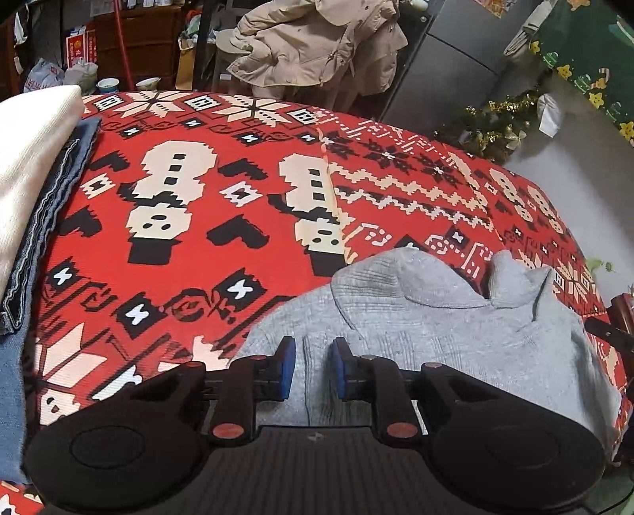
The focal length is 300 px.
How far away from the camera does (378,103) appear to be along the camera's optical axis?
4.430 ft

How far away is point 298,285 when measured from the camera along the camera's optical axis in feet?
0.664

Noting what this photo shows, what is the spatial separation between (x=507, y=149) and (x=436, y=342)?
4.823 feet

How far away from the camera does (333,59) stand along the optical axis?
2.114ft

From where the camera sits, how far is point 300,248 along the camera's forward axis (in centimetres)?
21.9

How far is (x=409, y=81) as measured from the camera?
46.35 inches

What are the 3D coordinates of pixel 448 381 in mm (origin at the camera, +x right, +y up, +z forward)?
(43, -34, 83)

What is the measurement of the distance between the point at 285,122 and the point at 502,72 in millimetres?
1571

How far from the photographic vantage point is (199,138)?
0.844ft

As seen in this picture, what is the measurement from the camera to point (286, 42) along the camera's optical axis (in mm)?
633

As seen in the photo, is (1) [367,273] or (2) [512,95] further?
(2) [512,95]

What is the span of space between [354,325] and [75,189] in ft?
0.842

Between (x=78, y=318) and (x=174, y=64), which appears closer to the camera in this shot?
(x=78, y=318)

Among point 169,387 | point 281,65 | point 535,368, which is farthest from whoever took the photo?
point 281,65

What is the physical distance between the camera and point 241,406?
0.232 feet

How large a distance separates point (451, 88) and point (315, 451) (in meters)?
1.684

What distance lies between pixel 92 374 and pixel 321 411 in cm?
13.4

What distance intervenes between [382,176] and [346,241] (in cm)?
12.1

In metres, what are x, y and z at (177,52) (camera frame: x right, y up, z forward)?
(-0.691, 1.115, 1.026)

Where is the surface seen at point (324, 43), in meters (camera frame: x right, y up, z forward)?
(0.024, 0.638, 0.621)

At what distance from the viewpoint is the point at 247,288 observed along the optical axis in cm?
18.9

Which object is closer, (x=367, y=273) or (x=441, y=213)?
(x=367, y=273)

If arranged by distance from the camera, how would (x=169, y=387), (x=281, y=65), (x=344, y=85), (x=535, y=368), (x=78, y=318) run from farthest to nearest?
(x=344, y=85)
(x=281, y=65)
(x=535, y=368)
(x=78, y=318)
(x=169, y=387)
